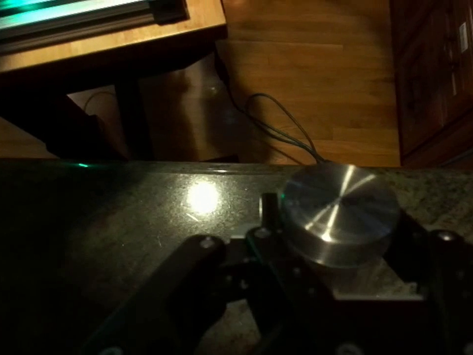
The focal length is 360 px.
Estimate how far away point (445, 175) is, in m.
0.388
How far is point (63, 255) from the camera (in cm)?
35.3
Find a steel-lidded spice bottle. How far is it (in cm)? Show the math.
Pixel: (342, 215)
Edge pixels: (278, 195), (392, 233)
Size in pixels = sqrt((392 - 278)^2 + (233 - 195)^2) = 120 px
Physical size: about 4.4 cm
Depth = focal length * physical size / size in pixels = 360 * 4.4 / 120 = 13.2 cm
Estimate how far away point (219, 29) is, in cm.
43.8
